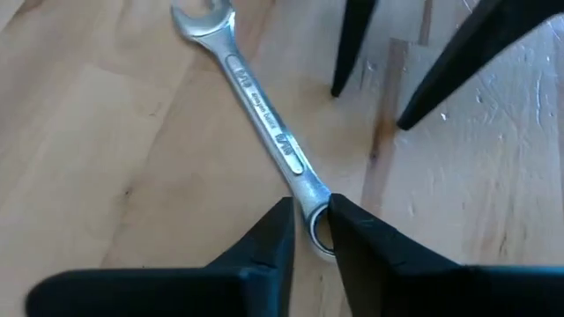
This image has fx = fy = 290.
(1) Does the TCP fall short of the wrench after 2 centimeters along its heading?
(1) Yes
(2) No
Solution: 1
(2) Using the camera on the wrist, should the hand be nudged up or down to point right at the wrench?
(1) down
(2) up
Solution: 2
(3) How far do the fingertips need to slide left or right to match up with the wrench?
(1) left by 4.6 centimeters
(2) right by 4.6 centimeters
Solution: 1
